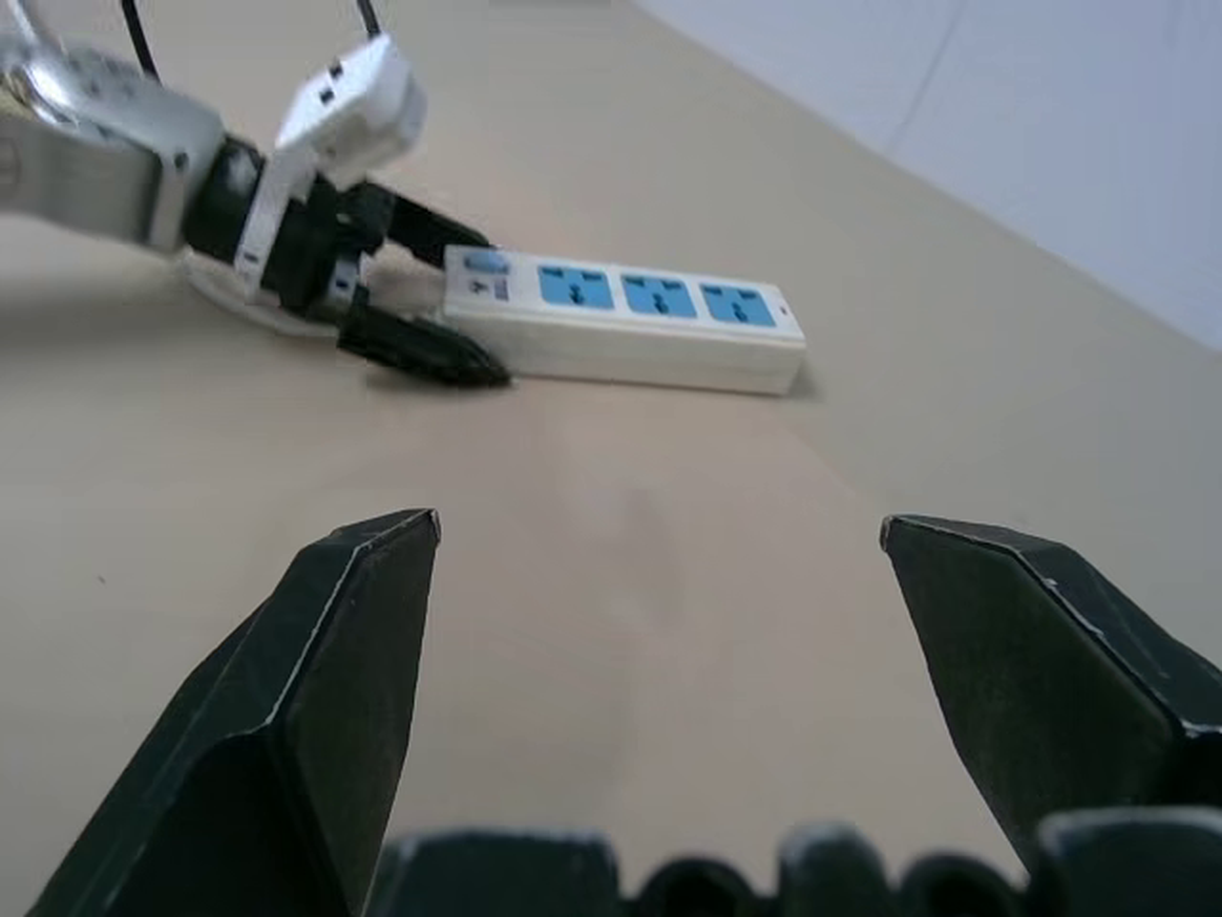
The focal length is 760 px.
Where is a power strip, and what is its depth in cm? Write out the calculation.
Location: (558, 316)
Opposite edges: (444, 304), (804, 348)
Apparent size = sqrt((804 - 444)**2 + (348 - 304)**2) = 363 px
Real size ~ 18.1 cm
Depth = focal length * real size / apparent size = 760 * 18.1 / 363 = 37.9 cm
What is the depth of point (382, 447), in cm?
30.9
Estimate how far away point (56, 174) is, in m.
0.271
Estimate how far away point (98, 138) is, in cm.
26.9
